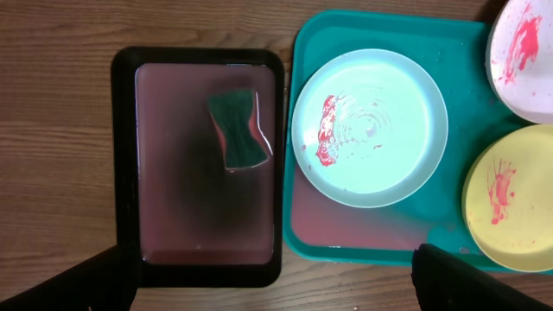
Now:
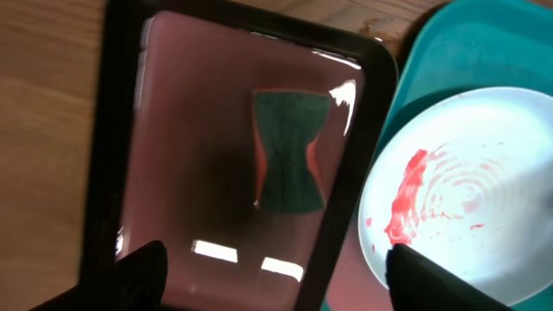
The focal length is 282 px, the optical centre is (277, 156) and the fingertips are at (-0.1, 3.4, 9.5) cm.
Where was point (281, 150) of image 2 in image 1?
[230, 127]
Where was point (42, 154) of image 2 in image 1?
[81, 171]
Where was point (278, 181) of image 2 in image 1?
[234, 148]
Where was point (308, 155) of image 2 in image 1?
[248, 125]
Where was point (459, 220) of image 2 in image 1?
[365, 143]
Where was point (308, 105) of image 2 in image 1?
[239, 95]
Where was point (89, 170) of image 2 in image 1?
[114, 176]
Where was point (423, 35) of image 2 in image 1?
[300, 40]
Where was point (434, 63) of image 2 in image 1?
[314, 52]
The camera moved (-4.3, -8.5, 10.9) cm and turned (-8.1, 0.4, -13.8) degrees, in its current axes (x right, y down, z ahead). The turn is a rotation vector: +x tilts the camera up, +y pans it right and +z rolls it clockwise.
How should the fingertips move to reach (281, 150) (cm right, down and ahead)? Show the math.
Same point in image 1: (230, 127)
Lens distortion: small
With the camera's turn undone = (230, 127) rotated by (8.1, -0.4, 13.8) degrees = (240, 75)
Parallax in y = 75 - 150 = -75 px
Pixels from centre = 75 - 156 = -81 px
Depth = (focal length · move down - pixels from centre · move ahead) / parallax = (282 · (-8.5) - (-81) · 10.9) / (-75) = (-2397 - (-882.9)) / (-75) = -1514.1 / (-75) = 20.2 cm
Right of the camera = (x - centre x) · depth / focal length = (281 - 277) · 20.2 / 282 = 0.3 cm
Down from the camera = (y - centre y) · depth / focal length = (150 - 156) · 20.2 / 282 = -0.4 cm
Offset = (right, down, depth) - fingertips = (0.3, -0.4, 20.2) - (-0.1, 3.4, 9.5) = (0.4, -3.8, 10.7) cm
Would closing now pinch that exact spot? no
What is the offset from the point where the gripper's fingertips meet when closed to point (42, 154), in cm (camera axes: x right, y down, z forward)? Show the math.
Same point in image 1: (81, 171)
Lens distortion: small
With the camera's turn undone = (81, 171) rotated by (8.1, -0.4, 13.8) degrees = (82, 83)
Parallax in y = 83 - 154 = -71 px
Pixels from centre = 83 - 156 = -73 px
Depth = (focal length · move down - pixels from centre · move ahead) / parallax = (282 · (-8.5) - (-73) · 10.9) / (-71) = (-2397 - (-795.7)) / (-71) = -1601.3 / (-71) = 22.6 cm
Right of the camera ≈ -19.1 cm
Down from the camera ≈ -0.2 cm
Offset = (right, down, depth) - fingertips = (-19.1, -0.2, 22.6) - (-0.1, 3.4, 9.5) = (-19.0, -3.6, 13.1) cm
Would closing now pinch that exact spot? no
